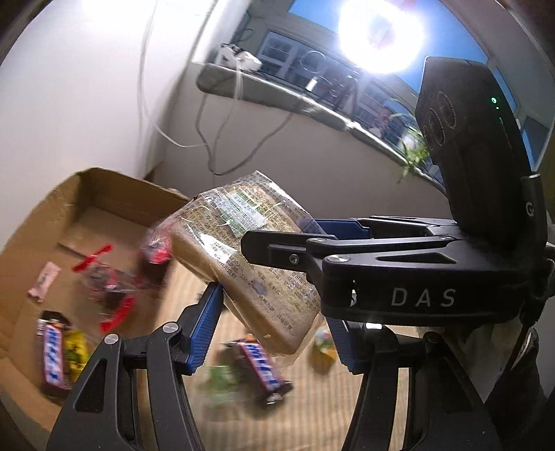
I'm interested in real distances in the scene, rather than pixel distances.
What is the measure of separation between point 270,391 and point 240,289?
0.389ft

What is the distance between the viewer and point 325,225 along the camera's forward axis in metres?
0.15

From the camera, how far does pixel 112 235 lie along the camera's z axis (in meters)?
0.20

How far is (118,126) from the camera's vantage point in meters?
0.28

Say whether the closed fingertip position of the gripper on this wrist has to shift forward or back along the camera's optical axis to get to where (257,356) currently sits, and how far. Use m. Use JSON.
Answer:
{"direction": "forward", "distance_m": 0.040}

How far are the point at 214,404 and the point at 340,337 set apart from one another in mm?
141

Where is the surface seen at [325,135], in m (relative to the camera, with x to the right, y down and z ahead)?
(0.143, -0.257, 0.525)

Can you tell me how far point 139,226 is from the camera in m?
0.23

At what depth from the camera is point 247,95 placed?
17.97 inches

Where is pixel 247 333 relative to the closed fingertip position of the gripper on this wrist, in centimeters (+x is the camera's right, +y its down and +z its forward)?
(-2.6, 7.2, 7.3)

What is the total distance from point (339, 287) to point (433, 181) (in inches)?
31.06

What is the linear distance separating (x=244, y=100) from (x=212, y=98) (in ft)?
0.27

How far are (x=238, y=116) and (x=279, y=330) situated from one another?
528mm

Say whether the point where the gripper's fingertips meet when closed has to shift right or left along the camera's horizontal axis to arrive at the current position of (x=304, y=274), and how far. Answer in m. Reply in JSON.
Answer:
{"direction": "right", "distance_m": 0.020}

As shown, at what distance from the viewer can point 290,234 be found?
0.10 metres

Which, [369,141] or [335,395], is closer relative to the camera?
[335,395]

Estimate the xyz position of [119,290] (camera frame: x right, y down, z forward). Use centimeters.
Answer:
(-13.1, 5.1, 14.3)

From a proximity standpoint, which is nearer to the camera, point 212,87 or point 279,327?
point 279,327

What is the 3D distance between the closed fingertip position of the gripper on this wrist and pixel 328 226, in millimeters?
60

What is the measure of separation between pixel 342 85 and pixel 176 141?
0.54 metres

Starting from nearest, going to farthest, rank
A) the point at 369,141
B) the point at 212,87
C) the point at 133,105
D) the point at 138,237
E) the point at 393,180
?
the point at 138,237
the point at 133,105
the point at 212,87
the point at 369,141
the point at 393,180

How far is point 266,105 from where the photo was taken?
0.47 meters

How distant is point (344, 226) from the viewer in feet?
0.49

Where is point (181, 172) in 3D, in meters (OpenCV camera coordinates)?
(-0.280, -0.179, 0.595)

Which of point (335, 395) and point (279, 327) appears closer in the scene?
point (279, 327)

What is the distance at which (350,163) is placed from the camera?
1.884 ft

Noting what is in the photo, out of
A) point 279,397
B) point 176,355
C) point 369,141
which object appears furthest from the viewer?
point 369,141
